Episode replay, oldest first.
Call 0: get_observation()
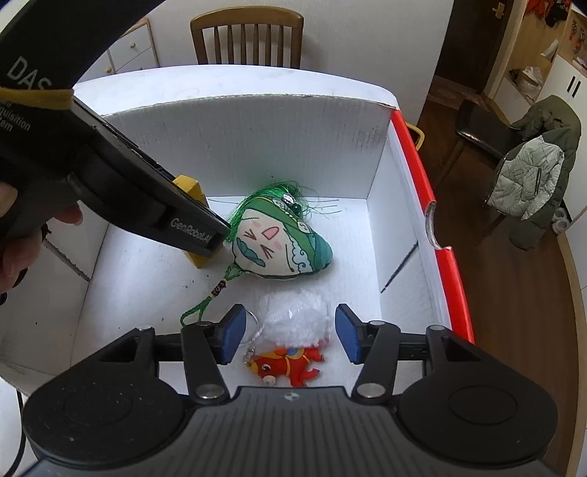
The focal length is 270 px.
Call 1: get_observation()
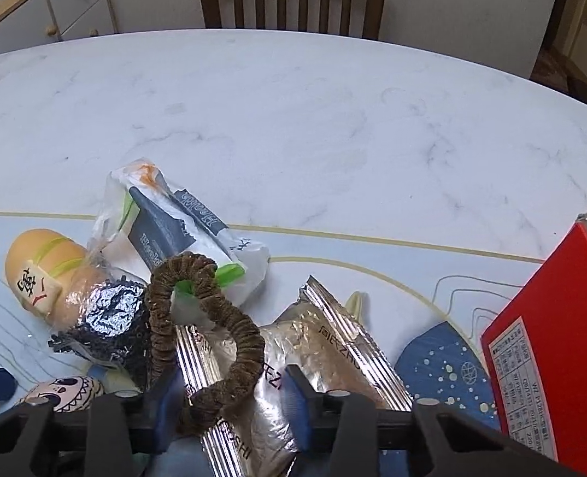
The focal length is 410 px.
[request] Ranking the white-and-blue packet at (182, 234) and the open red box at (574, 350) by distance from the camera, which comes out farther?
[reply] The white-and-blue packet
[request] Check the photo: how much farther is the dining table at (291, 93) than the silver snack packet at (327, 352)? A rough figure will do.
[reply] 0.18m
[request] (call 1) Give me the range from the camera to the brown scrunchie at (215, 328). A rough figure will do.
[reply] 0.18m
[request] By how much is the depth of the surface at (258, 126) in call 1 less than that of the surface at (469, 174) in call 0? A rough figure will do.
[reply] 1.06m
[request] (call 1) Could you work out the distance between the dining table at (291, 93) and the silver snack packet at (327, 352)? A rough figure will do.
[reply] 0.26m
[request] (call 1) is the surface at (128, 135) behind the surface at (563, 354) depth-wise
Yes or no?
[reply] Yes
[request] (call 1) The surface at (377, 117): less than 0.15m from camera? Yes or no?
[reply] No
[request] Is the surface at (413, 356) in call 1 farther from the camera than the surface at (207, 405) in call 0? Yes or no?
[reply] Yes
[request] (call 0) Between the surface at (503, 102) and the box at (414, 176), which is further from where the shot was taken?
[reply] The surface at (503, 102)
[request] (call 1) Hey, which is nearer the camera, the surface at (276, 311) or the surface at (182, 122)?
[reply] The surface at (276, 311)
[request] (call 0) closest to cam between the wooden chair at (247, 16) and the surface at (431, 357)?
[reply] The surface at (431, 357)
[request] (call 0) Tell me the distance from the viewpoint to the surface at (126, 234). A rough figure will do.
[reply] 0.24m
